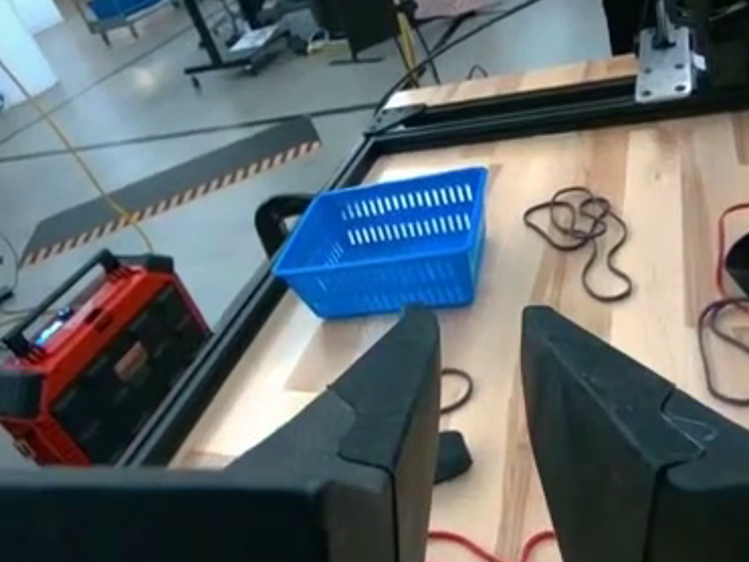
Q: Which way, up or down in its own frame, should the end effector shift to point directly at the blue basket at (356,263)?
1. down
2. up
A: 1
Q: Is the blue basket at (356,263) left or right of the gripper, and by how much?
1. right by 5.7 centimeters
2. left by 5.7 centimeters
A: 2
